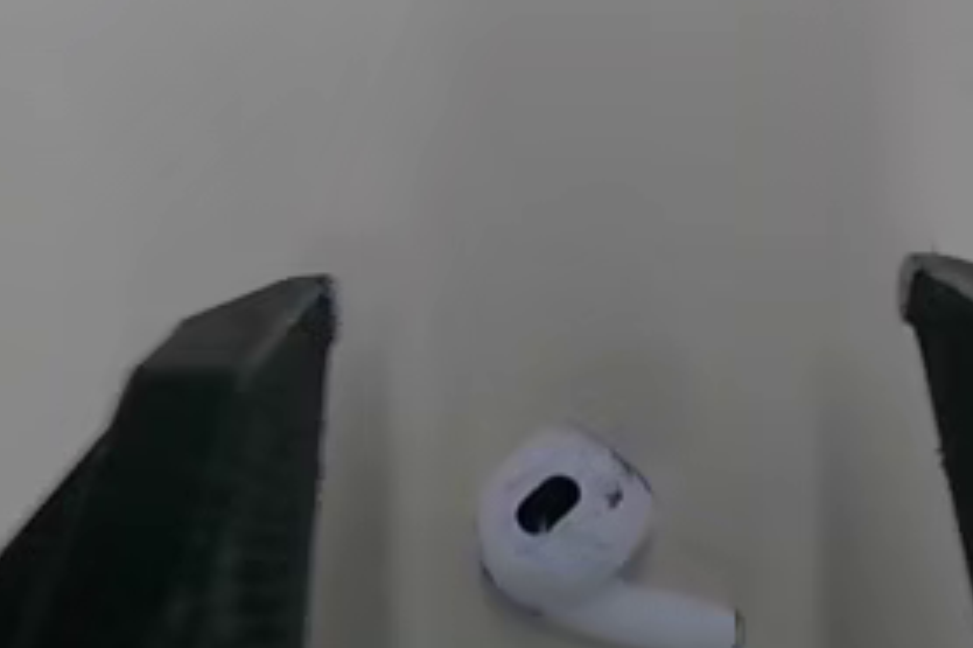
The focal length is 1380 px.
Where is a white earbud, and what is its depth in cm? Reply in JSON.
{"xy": [561, 502], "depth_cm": 12.8}
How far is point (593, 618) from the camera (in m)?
0.128
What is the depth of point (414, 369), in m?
0.130
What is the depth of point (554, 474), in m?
0.127
